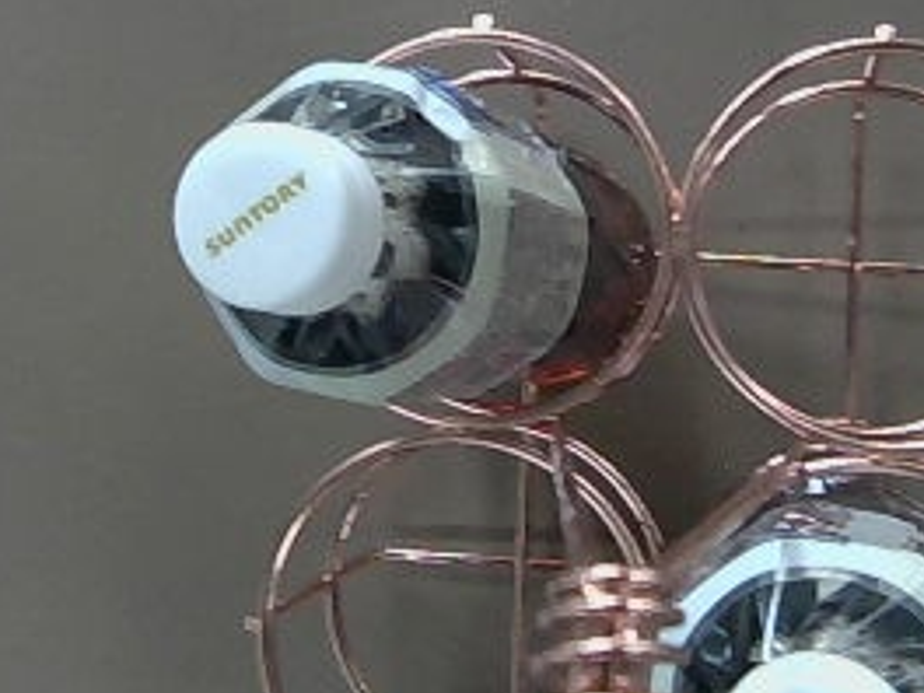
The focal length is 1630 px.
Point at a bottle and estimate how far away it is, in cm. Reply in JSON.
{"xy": [393, 243], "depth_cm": 28.3}
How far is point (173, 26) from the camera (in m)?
0.486
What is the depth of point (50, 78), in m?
0.488
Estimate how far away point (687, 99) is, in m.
0.471
